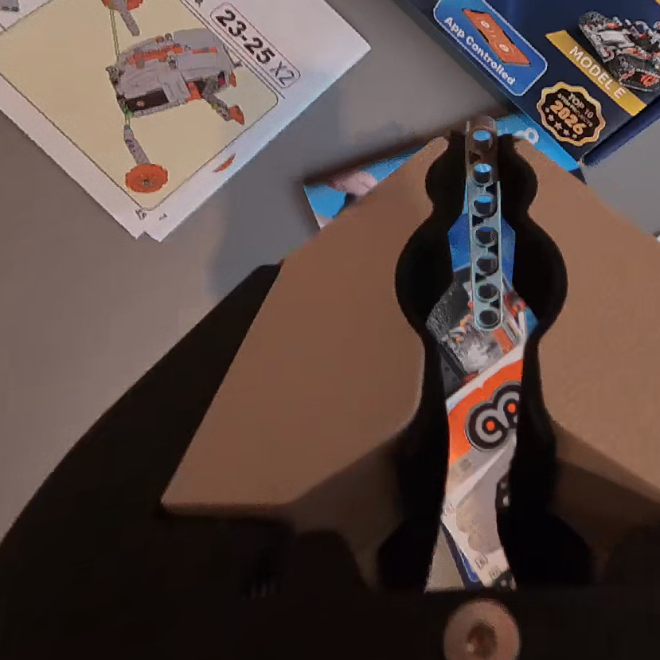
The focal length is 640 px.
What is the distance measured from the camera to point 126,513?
0.075m

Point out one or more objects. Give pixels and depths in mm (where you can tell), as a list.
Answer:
- slim grey-blue beam (483, 242): 133 mm
- glossy printed leaflet (341, 189)

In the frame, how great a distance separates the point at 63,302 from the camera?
0.932 feet

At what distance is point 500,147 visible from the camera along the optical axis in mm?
124

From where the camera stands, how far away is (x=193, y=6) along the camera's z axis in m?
0.278
